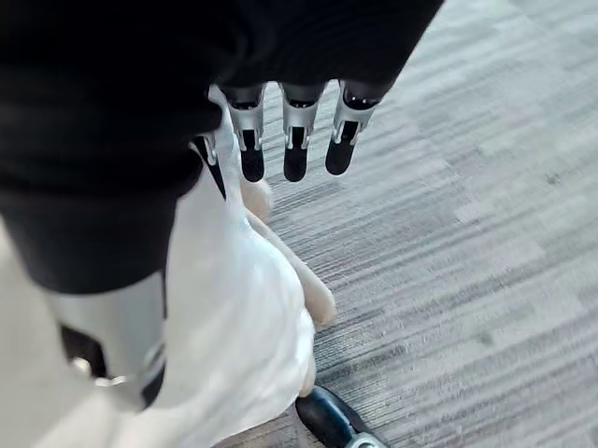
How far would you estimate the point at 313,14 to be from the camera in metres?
0.06

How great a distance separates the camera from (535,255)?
57.0 centimetres

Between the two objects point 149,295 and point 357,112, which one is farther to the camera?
point 357,112

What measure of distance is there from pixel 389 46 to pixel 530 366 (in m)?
0.65

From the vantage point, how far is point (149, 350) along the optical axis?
89mm

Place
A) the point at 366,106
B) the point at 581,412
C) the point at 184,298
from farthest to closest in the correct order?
the point at 581,412, the point at 184,298, the point at 366,106

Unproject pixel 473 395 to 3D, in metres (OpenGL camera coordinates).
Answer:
(0.313, -0.268, -0.507)

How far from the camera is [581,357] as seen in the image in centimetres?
50.5

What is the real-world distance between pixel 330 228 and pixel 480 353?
361 millimetres

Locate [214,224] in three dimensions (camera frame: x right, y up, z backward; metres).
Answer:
(-0.045, 0.010, -0.169)

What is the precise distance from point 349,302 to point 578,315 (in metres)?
0.41

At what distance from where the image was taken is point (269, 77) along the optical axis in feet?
0.25

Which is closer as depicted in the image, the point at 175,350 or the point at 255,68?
the point at 255,68

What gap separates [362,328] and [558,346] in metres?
0.34

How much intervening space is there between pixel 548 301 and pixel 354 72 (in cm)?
66.6

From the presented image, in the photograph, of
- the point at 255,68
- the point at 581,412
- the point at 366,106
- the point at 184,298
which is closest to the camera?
the point at 255,68

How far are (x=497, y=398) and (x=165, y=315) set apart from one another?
61.6cm

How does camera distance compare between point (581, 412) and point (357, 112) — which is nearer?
point (357, 112)

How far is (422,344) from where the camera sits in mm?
541

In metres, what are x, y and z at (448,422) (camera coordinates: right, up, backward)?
(0.266, -0.311, -0.502)

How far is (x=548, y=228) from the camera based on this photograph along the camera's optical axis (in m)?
0.59

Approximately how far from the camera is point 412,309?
22.13 inches

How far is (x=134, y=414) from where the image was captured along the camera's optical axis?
172mm
